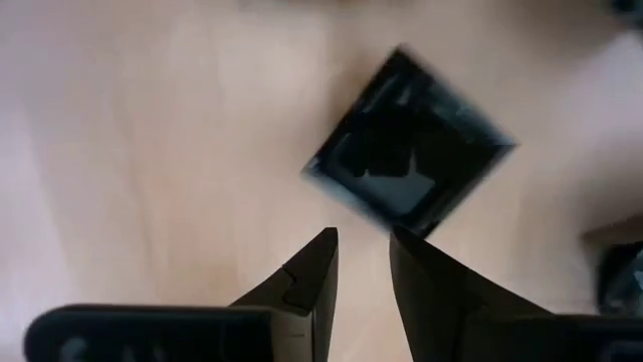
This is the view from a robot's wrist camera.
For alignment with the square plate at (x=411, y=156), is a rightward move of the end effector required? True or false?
True
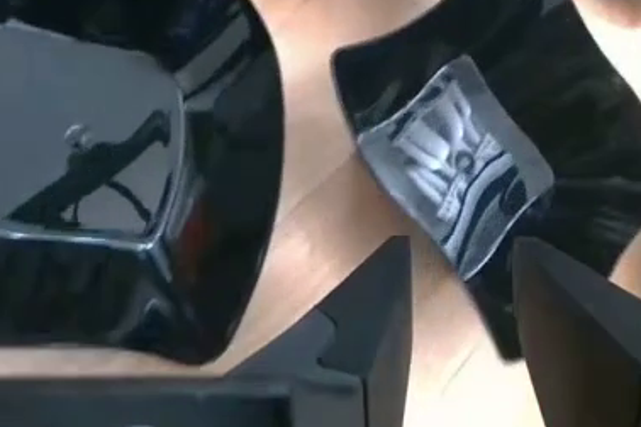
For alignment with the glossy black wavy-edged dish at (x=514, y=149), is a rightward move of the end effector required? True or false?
True
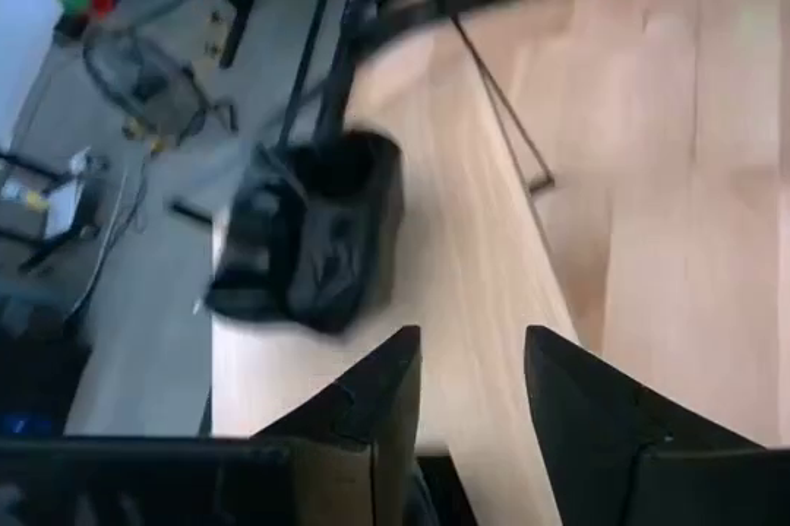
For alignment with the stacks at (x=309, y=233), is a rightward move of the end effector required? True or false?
False
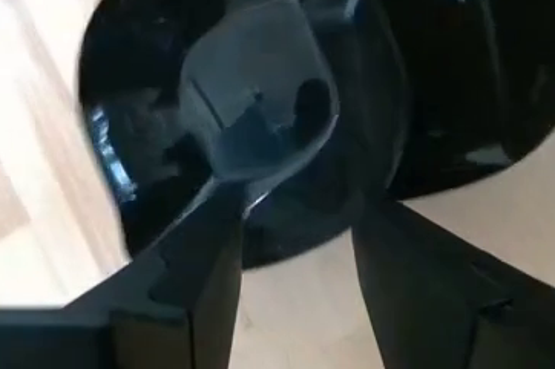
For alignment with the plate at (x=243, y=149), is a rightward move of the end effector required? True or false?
False
